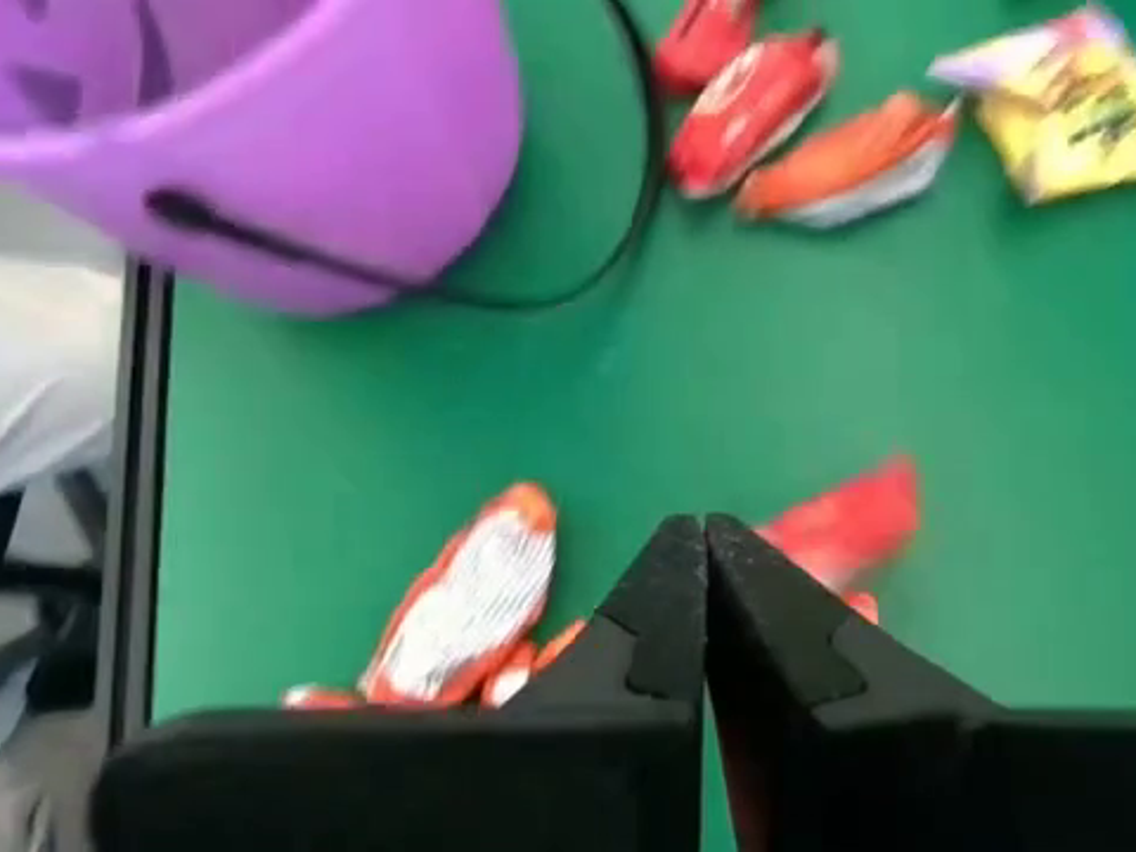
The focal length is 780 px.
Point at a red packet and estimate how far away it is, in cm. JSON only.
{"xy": [850, 528], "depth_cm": 22.6}
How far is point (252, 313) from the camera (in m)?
0.311
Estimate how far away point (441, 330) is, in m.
0.294
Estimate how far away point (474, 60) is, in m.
0.229
